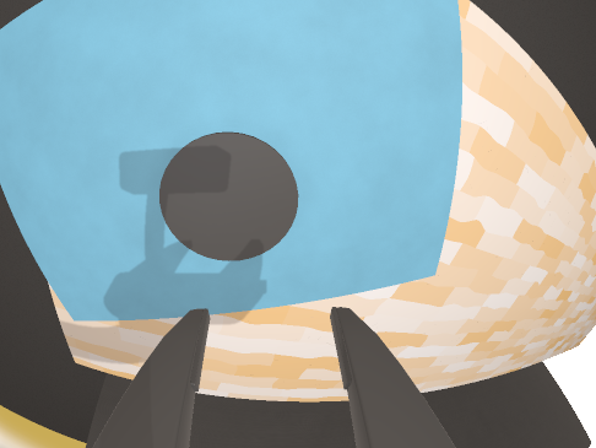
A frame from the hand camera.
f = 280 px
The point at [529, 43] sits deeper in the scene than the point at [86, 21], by 0.656 m.
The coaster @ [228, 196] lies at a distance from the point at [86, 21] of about 0.169 m.
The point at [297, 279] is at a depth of 0.247 m.
